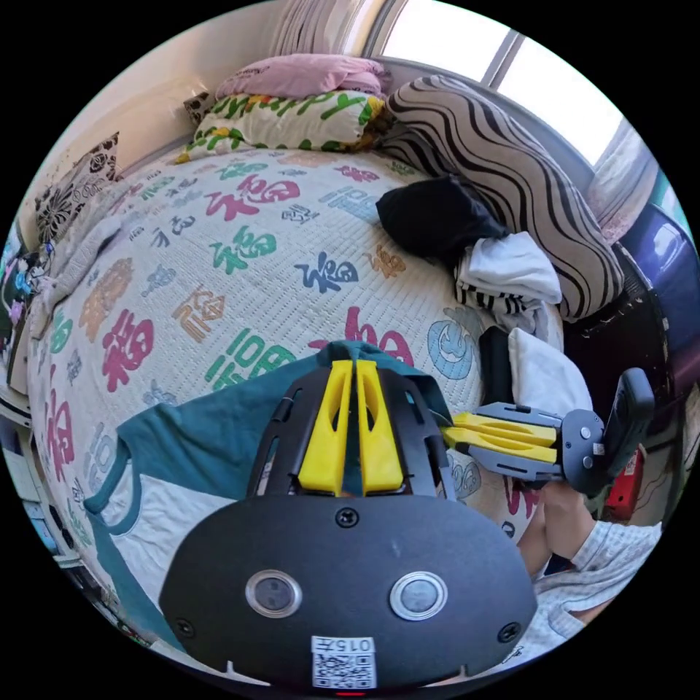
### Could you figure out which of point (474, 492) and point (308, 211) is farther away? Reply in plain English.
Point (308, 211) is the farther one.

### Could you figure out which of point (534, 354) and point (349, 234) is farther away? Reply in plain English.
Point (349, 234) is the farther one.

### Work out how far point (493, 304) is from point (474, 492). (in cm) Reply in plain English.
That's roughly 32.5 cm.

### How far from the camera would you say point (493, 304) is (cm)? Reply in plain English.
32.5 cm or so.

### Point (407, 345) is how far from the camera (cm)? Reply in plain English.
Depth: 29.1 cm.

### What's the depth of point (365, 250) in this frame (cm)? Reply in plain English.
It's roughly 34.5 cm from the lens.

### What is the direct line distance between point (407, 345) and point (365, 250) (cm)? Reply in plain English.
I'd say 19.5 cm.

